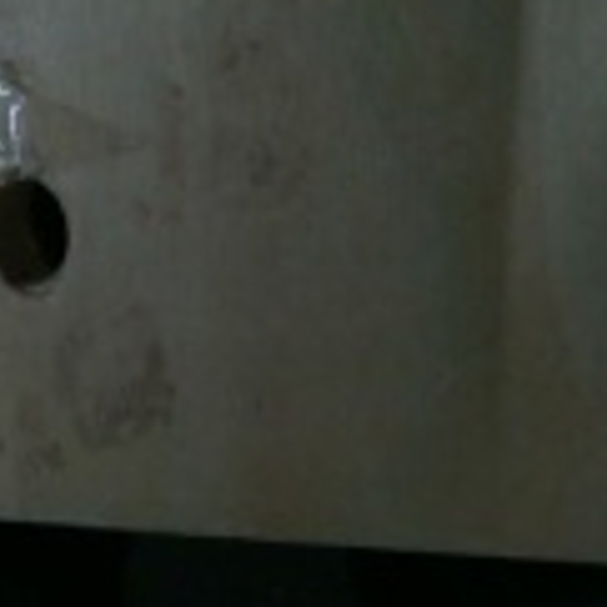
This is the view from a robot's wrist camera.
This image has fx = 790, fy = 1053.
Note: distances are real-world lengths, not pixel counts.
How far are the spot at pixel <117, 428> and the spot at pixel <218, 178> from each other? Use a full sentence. A string stretched from the spot at pixel <117, 428> to the spot at pixel <218, 178> would measure 0.8in.
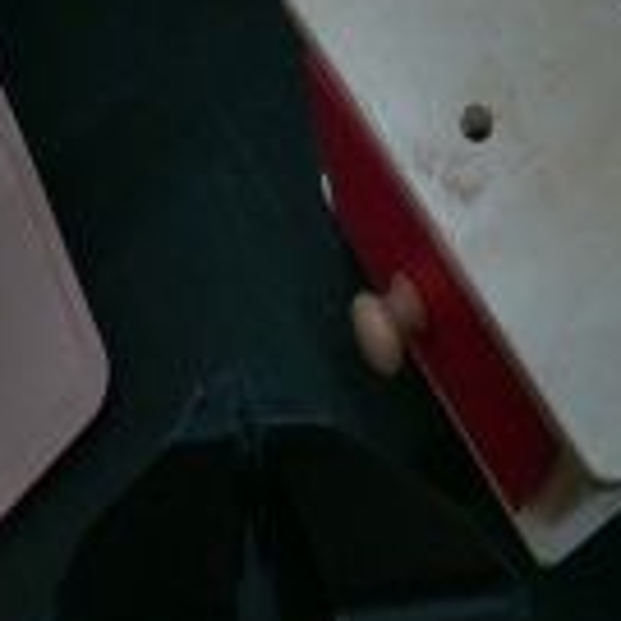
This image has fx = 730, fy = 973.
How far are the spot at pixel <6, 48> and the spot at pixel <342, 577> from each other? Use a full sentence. A string stretched from the spot at pixel <6, 48> to the spot at pixel <342, 577> would measure 14.0in.
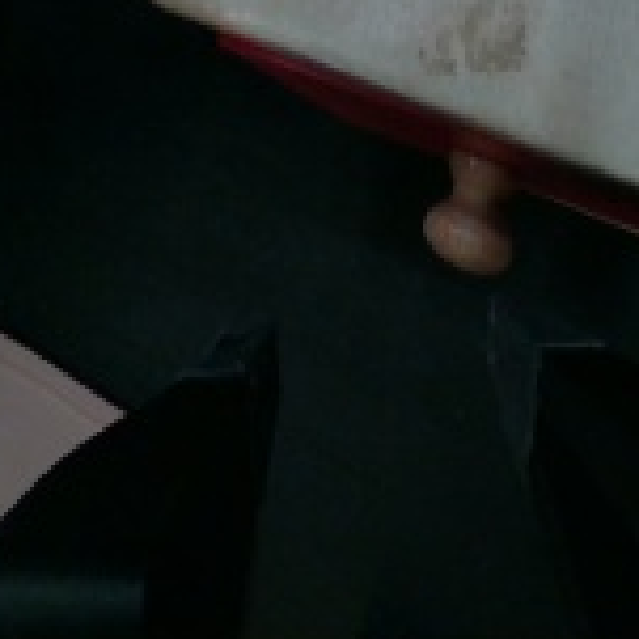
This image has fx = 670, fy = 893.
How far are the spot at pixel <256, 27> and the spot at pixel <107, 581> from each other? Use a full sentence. A string stretched from the spot at pixel <256, 27> to the spot at pixel <107, 581> would measure 3.5in.
